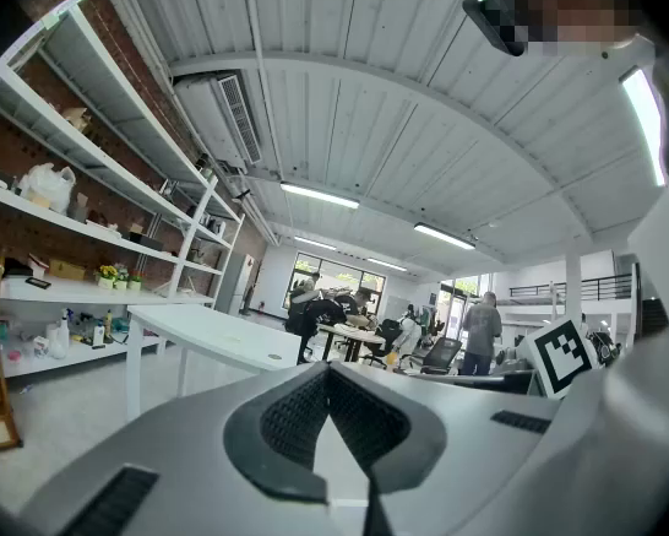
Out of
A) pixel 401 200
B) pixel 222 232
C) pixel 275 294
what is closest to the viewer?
pixel 222 232

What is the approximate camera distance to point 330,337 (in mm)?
2433

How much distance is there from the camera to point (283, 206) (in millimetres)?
4195

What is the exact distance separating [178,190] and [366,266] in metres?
4.739

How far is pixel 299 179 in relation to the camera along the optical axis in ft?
9.701

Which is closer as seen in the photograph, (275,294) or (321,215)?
(321,215)

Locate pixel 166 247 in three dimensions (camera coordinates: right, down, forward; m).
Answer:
(-2.221, -0.291, 1.900)

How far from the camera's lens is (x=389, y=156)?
82.52 inches

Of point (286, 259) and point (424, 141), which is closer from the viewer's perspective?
point (424, 141)

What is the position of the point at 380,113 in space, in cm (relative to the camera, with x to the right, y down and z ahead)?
(48.7, -158.7, 156.3)

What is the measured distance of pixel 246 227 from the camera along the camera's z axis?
432.1 centimetres

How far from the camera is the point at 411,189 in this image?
2.569m

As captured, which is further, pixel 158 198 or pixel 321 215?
pixel 321 215

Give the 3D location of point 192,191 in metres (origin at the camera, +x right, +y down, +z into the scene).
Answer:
(-1.806, -0.996, 1.912)

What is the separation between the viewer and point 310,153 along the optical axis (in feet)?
7.753

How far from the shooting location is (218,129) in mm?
1656

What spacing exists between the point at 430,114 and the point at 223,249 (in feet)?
13.024

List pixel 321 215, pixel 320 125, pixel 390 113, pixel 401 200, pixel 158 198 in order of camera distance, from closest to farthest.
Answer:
pixel 158 198 < pixel 390 113 < pixel 320 125 < pixel 401 200 < pixel 321 215

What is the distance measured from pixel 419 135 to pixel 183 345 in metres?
2.581

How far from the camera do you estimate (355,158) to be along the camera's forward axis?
2291 millimetres

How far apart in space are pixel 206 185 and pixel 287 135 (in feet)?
4.053

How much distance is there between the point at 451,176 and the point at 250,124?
8.364ft

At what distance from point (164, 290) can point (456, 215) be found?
4166 mm
